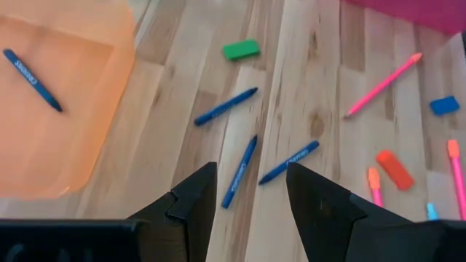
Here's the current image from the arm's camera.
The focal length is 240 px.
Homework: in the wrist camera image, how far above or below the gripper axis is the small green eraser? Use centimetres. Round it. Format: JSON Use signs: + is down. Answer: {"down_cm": -5}
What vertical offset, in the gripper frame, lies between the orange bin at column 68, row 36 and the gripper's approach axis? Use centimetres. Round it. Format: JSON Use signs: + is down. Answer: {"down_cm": -7}
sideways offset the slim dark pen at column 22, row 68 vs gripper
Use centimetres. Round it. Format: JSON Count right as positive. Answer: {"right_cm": -23}
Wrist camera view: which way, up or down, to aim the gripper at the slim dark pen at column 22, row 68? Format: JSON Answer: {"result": "up"}
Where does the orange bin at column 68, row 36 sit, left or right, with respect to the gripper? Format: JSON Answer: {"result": "left"}
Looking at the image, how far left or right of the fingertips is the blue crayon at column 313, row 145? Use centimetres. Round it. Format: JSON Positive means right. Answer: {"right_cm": 8}
